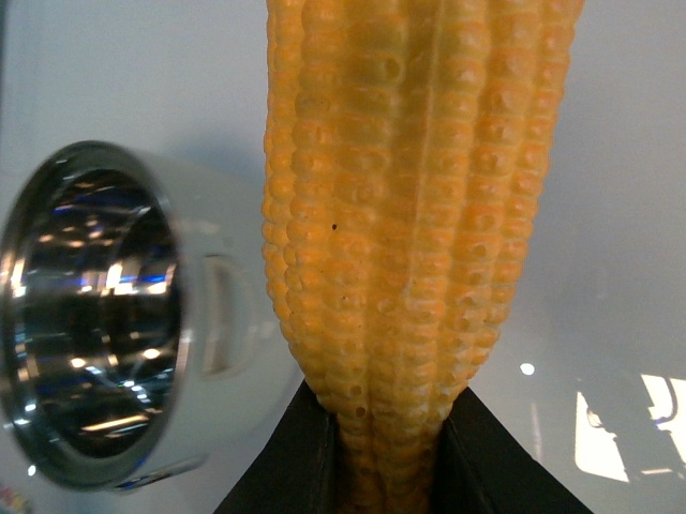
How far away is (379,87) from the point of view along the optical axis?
0.202 ft

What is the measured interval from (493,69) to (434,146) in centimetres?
1.4

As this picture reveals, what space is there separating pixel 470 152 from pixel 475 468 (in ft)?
0.154

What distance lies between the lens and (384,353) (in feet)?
0.222

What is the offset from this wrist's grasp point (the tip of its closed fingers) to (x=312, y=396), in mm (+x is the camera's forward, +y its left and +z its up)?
(-27, 13, -1)

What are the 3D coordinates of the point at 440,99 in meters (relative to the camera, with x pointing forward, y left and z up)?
(0.061, -0.014, 0.023)

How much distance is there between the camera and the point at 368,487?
0.246 feet

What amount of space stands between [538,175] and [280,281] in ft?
0.150

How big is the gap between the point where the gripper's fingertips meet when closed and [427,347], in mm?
35

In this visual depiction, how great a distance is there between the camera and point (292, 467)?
6.2cm

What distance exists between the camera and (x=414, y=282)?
6.5 cm

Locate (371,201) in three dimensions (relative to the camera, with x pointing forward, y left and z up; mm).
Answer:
(64, -4, 9)

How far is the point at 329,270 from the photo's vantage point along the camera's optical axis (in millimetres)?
67

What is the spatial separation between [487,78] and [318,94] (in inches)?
0.98

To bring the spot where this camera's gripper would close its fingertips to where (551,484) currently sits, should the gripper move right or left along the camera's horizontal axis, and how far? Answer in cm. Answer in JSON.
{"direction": "right", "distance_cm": 2.2}

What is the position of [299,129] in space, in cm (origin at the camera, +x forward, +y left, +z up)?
(6.6, 0.7, 2.1)

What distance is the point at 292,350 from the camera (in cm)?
7.5

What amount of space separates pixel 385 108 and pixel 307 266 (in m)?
0.027

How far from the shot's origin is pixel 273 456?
0.209ft

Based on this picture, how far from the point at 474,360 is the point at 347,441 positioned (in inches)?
1.01

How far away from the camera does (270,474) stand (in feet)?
0.202
